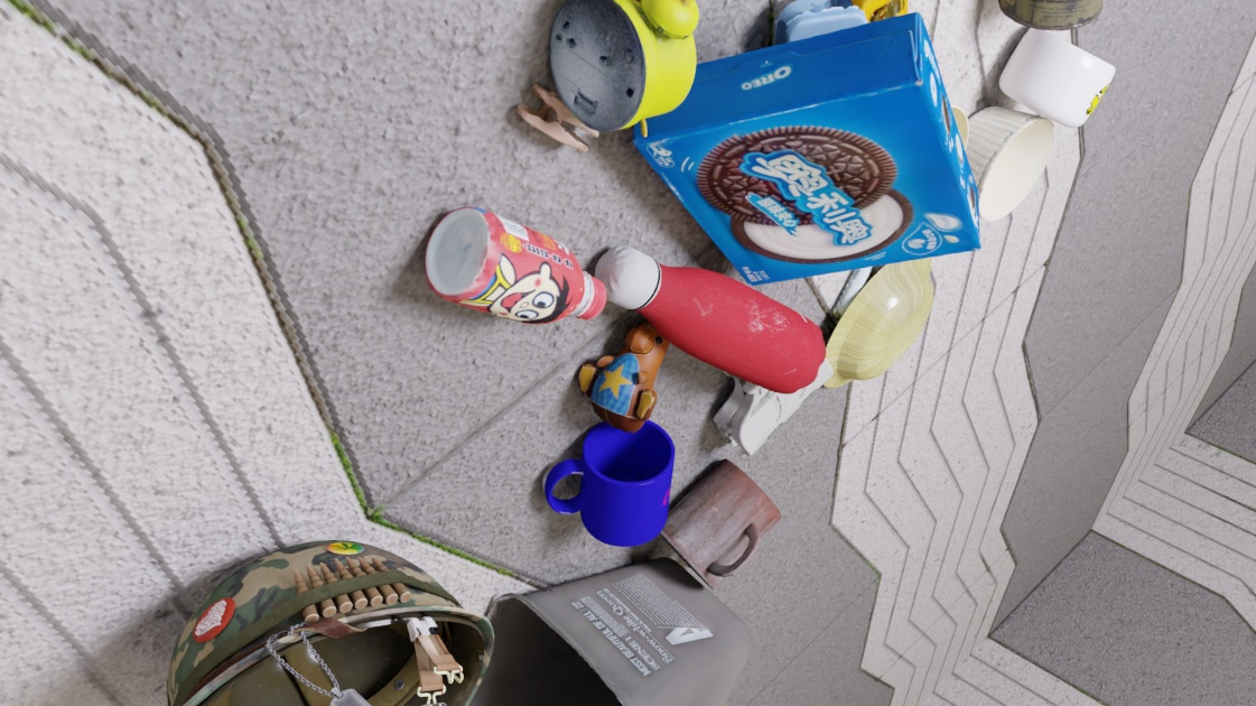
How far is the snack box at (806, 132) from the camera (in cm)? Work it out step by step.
Opposite edges: (647, 165), (947, 94)
Real span ≈ 22.3 cm
Span in pixels = √((947 - 647)² + (165 - 94)²) = 308 px
Focal length ≈ 1030 px
Depth = focal length × real span / span in pixels = 1030 × 22.3 / 308 = 74.6 cm
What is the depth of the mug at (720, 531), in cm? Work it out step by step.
Opposite edges: (681, 561), (758, 485)
Real span ≈ 11.0 cm
Span in pixels = √((758 - 681)² + (561 - 485)²) = 108 px
Depth = focal length × real span / span in pixels = 1030 × 11.0 / 108 = 104.9 cm
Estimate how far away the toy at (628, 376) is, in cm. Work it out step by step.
Opposite edges: (590, 401), (668, 344)
Real span ≈ 8.1 cm
Span in pixels = √((668 - 590)² + (401 - 344)²) = 97 px
Depth = focal length × real span / span in pixels = 1030 × 8.1 / 97 = 86.0 cm
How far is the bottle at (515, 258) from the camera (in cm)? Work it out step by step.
Opposite edges: (427, 240), (607, 300)
Real span ≈ 12.7 cm
Span in pixels = √((607 - 427)² + (300 - 240)²) = 190 px
Depth = focal length × real span / span in pixels = 1030 × 12.7 / 190 = 68.8 cm
